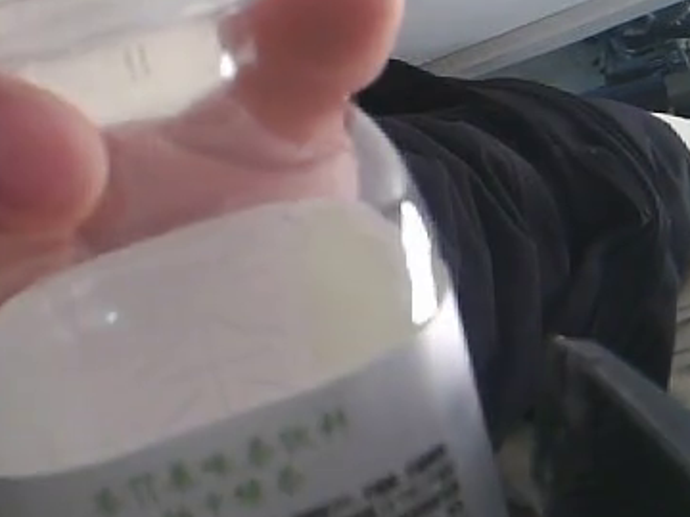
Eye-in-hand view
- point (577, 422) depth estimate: 0.114 meters
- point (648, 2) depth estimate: 1.091 meters
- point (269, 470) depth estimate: 0.089 meters
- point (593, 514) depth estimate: 0.111 meters
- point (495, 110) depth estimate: 0.563 meters
